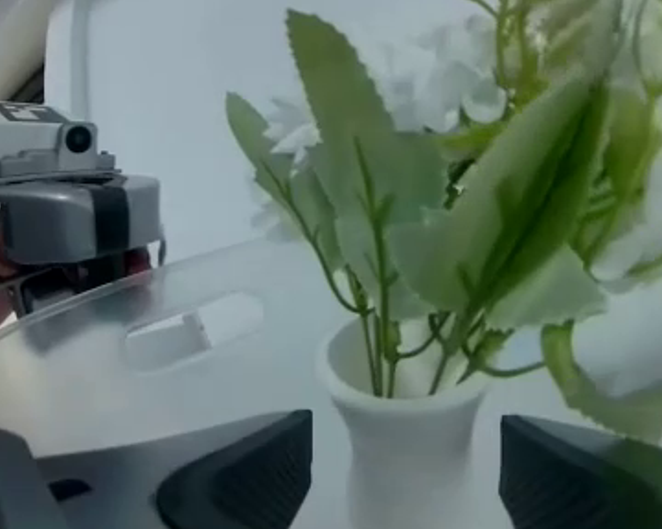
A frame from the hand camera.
Prompt: What depth does the camera see the spot at (260, 43) at? Reply in plain English.
Response: The depth is 426 mm.

Prompt: Which is closer: the spot at (227, 168), the spot at (552, 439)? Reply in plain English.
Response: The nearer one is the spot at (552, 439).

Prompt: The spot at (177, 225) vs the spot at (216, 96): is the first one farther from the camera? Answer yes or no.
Response: yes

Prompt: Does the spot at (186, 98) fall at a range of less than 900 mm from the camera? Answer yes or no.
Response: yes

